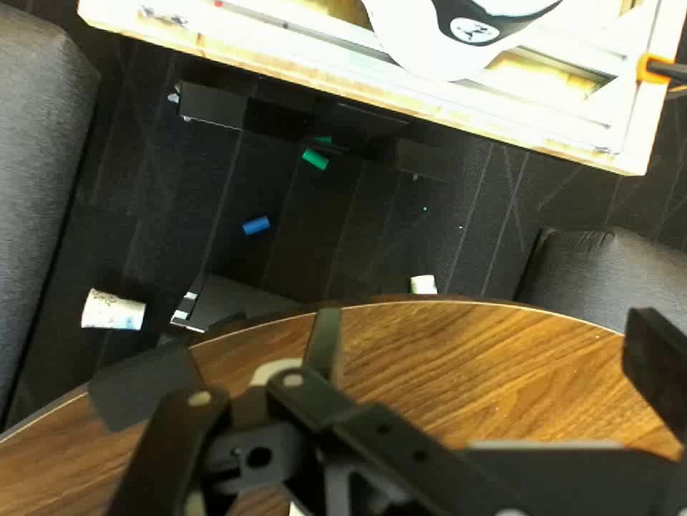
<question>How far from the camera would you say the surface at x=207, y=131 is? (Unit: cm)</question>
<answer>122 cm.</answer>
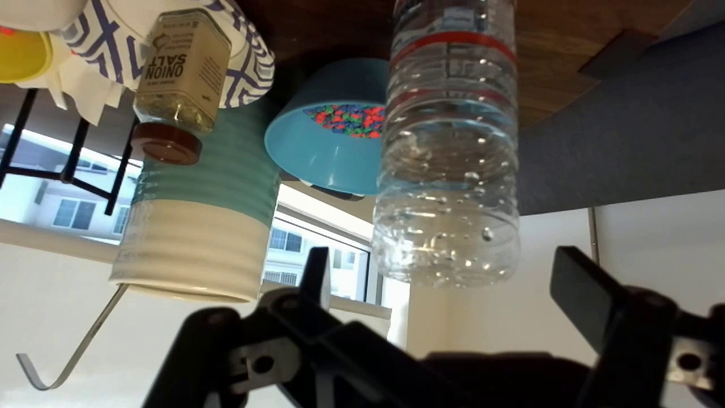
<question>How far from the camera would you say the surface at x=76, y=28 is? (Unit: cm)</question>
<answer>28 cm.</answer>
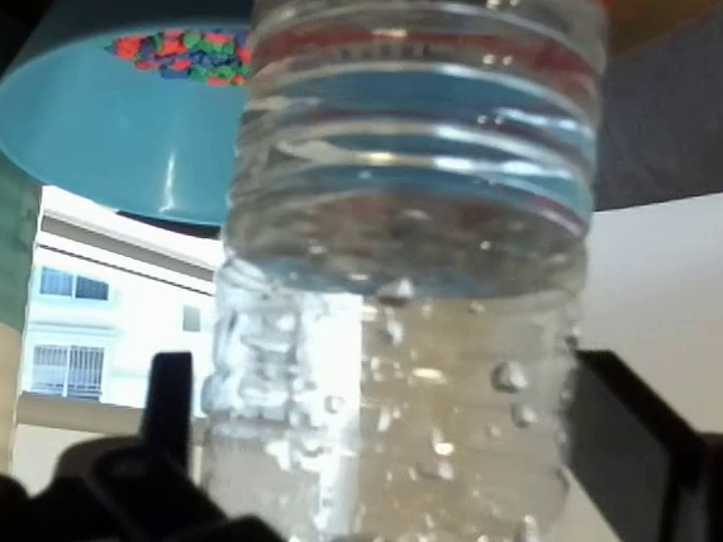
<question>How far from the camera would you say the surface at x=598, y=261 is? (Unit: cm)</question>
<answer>132 cm.</answer>
